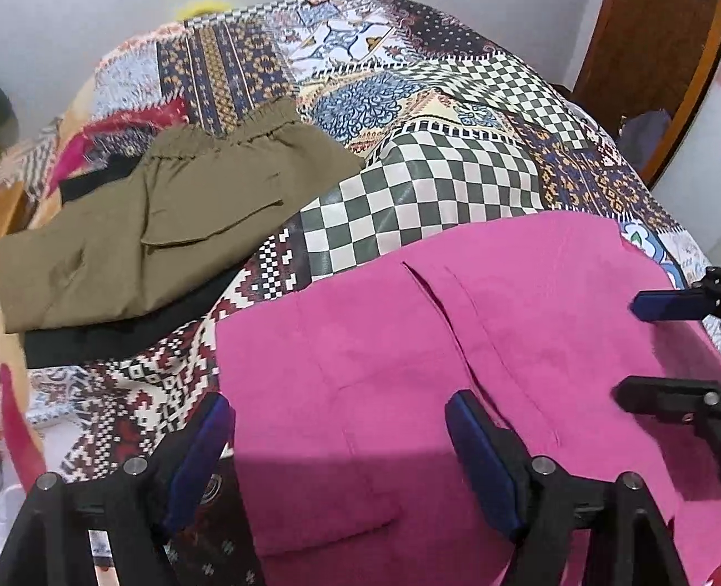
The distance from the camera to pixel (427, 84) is 275 millimeters.
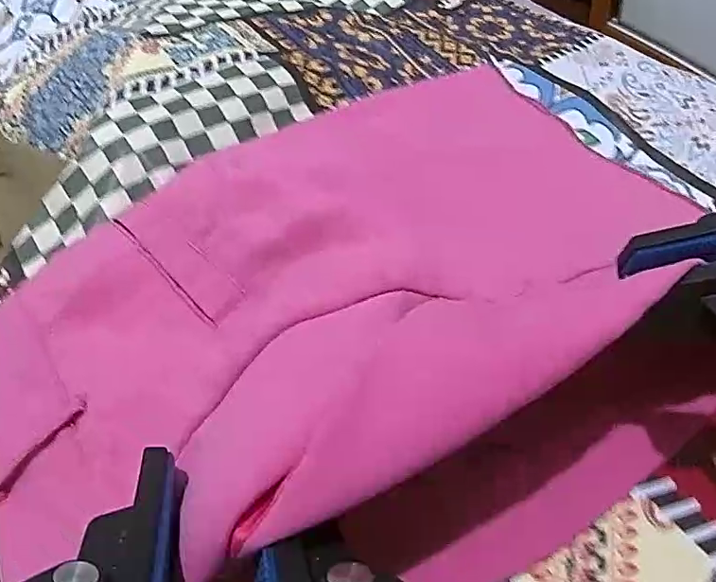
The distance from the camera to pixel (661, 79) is 375 millimeters.
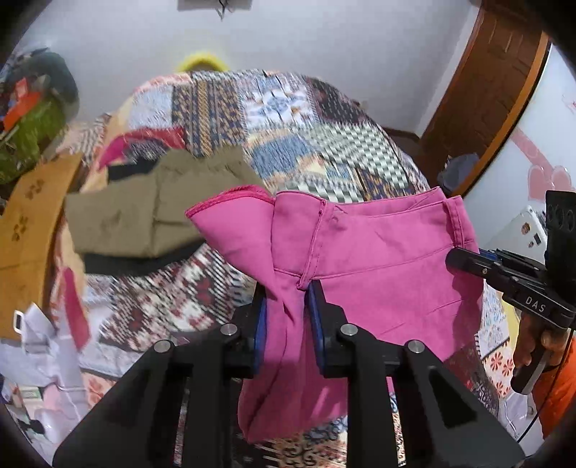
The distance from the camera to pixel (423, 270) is 138 millimeters.
